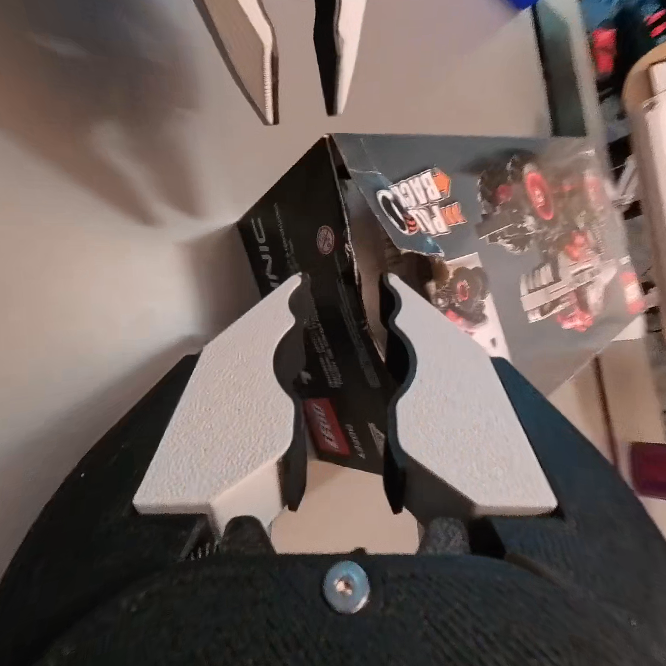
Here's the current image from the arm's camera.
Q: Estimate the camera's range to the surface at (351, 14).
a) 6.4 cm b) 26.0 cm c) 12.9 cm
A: c
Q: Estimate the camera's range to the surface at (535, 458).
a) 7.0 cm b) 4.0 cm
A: a
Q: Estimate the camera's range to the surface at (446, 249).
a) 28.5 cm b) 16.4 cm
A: b
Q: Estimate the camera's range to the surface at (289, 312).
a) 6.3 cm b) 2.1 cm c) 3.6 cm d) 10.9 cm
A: d
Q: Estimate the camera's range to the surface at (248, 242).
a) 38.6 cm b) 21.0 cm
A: b
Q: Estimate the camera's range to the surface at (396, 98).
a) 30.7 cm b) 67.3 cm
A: a
